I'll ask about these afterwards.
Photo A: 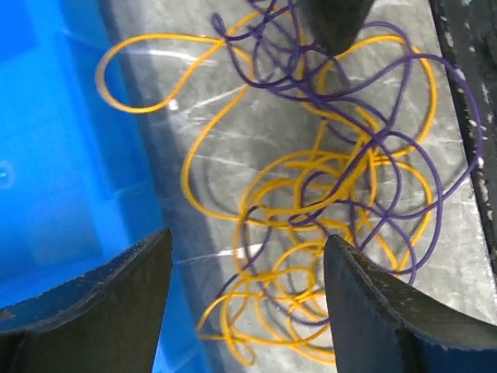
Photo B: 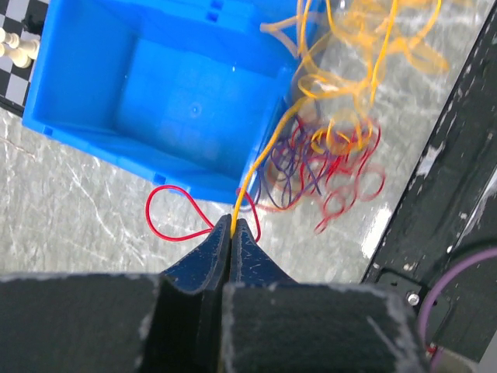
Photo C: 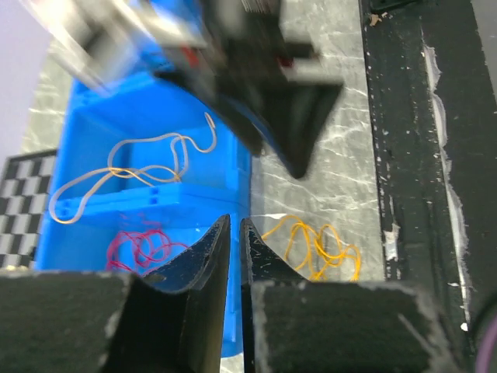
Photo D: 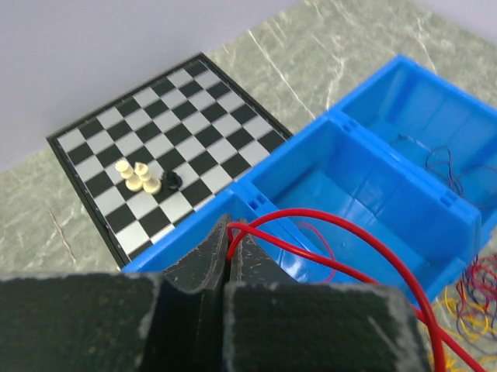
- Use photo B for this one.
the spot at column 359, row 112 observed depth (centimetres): 32.2
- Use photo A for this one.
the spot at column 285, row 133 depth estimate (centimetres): 21.3
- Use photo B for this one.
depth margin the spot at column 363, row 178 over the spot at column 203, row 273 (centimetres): 24.3
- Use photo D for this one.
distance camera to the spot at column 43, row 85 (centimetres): 45.5
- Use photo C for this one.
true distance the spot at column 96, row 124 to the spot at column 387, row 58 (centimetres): 40.4
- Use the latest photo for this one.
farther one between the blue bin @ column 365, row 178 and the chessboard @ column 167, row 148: chessboard
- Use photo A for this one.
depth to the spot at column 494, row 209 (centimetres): 18.5
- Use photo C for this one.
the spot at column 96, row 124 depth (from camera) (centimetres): 44.3
